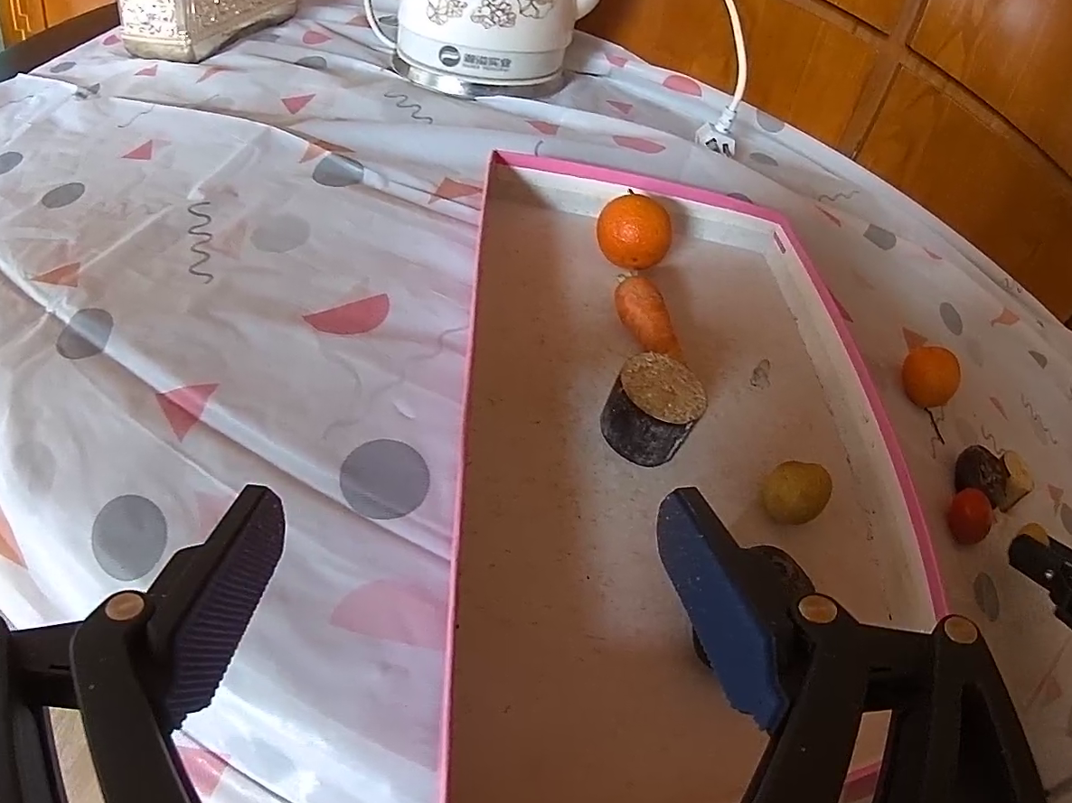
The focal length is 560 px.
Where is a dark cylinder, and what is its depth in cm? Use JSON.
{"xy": [656, 410], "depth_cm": 18.5}
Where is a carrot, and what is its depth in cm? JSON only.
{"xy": [645, 315], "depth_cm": 23.5}
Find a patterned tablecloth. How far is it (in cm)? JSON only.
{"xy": [156, 252], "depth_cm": 24.9}
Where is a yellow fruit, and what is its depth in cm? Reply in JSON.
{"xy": [797, 491], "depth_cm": 17.7}
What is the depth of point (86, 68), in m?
0.42
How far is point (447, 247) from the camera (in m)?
0.28
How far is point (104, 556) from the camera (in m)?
0.15
